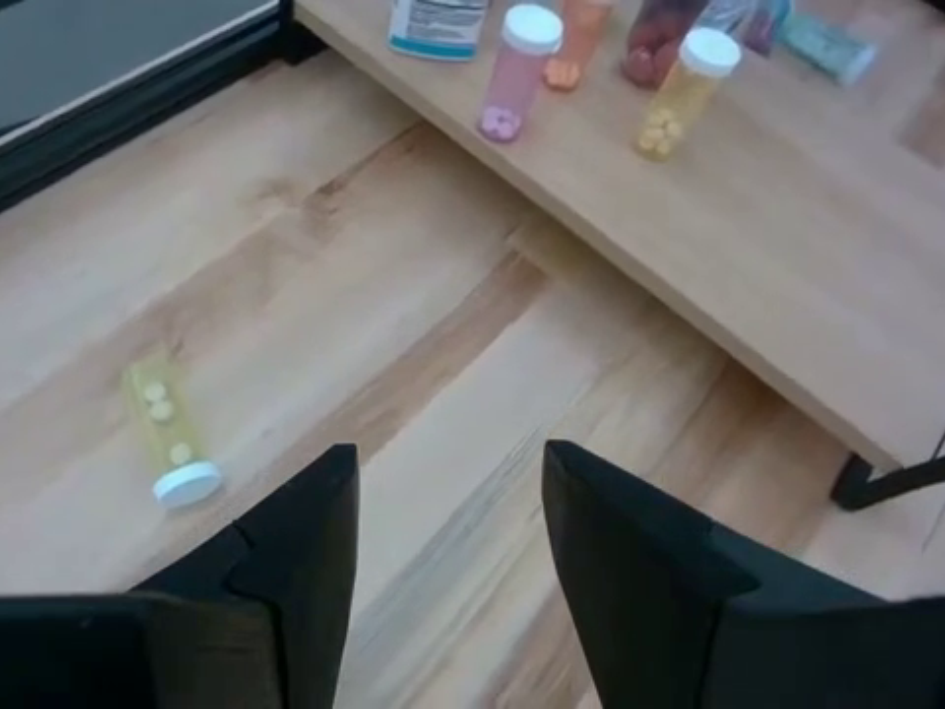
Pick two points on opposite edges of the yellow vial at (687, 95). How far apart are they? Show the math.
Actual size ≈ 2.4 cm
Endpoints: (663, 83), (706, 106)
Size in pixels = √((706 − 663)² + (106 − 83)²) = 49 px
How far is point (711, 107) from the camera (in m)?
0.36
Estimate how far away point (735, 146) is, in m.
0.35
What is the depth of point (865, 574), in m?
0.30
